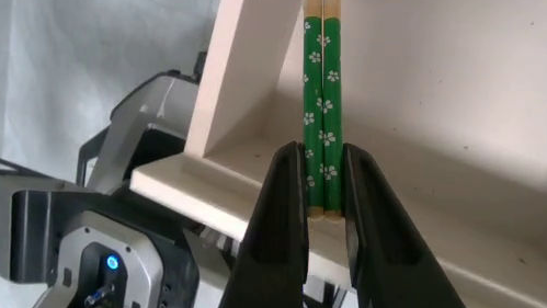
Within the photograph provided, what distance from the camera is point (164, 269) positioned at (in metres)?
0.348

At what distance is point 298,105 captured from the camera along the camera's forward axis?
0.407 meters

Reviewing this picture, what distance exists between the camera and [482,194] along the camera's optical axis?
14.72 inches

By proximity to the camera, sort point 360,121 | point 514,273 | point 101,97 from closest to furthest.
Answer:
point 514,273 < point 360,121 < point 101,97

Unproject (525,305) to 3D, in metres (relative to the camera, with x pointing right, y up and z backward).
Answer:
(0.180, -0.108, -0.241)

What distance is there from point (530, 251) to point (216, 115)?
33.8cm

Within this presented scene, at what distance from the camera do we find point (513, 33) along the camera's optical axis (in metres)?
0.344

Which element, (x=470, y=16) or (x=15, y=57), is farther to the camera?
(x=15, y=57)

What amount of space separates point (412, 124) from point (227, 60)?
216 millimetres

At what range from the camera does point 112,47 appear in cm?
93.2

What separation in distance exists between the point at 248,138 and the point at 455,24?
244 mm

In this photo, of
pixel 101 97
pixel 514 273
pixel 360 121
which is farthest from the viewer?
pixel 101 97

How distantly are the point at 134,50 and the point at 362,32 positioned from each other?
2.284 ft

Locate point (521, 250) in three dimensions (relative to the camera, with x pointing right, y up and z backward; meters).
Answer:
(0.249, -0.097, -0.341)

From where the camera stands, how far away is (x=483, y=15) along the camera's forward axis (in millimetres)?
349

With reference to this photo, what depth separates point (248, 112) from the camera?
36.3 cm

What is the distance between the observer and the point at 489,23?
1.143ft

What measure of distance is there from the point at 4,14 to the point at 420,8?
1105 millimetres

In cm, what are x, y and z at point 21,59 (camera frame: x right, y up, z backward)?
(-70.8, 26.5, -105.4)

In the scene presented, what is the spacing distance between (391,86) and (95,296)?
375 mm

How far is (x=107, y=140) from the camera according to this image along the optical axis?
689mm

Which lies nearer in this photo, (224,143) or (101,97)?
(224,143)

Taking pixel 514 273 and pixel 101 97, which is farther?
pixel 101 97
